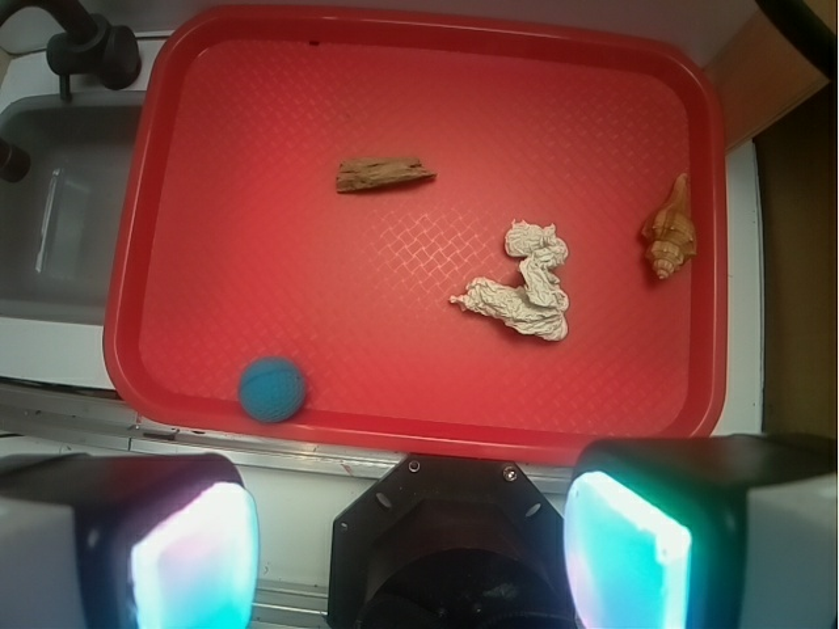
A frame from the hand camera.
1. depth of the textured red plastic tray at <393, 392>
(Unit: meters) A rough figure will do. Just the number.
0.29
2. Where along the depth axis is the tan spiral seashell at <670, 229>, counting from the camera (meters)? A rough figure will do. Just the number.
0.28
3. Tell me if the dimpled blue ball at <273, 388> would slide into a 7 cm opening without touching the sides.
yes
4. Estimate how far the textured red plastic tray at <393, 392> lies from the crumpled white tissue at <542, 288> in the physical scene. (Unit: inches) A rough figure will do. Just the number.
5
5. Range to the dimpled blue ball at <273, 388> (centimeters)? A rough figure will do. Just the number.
26
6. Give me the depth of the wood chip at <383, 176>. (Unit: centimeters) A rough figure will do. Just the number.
29
